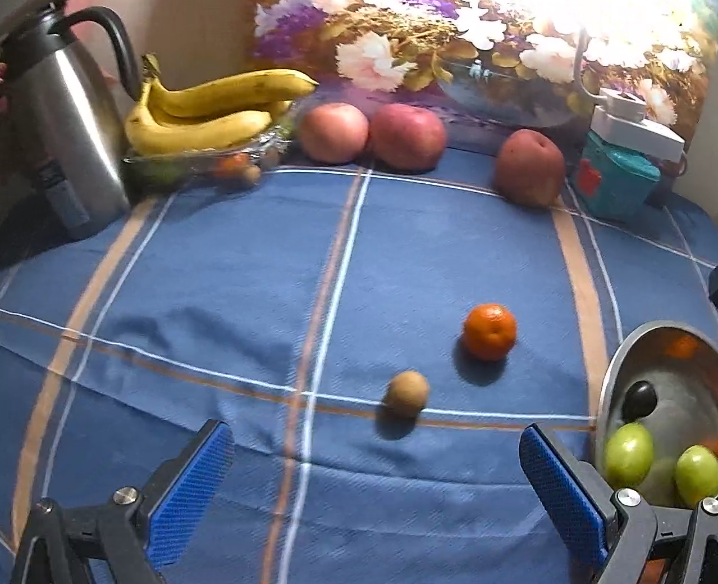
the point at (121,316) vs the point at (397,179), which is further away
the point at (397,179)

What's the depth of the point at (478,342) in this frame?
8.2 inches

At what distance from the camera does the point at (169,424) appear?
7.5 inches

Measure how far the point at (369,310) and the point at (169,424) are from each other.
6.3 inches

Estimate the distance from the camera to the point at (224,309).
9.6 inches

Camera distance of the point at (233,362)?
8.6 inches

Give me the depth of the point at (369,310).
9.6 inches

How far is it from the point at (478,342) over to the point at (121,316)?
10.9 inches

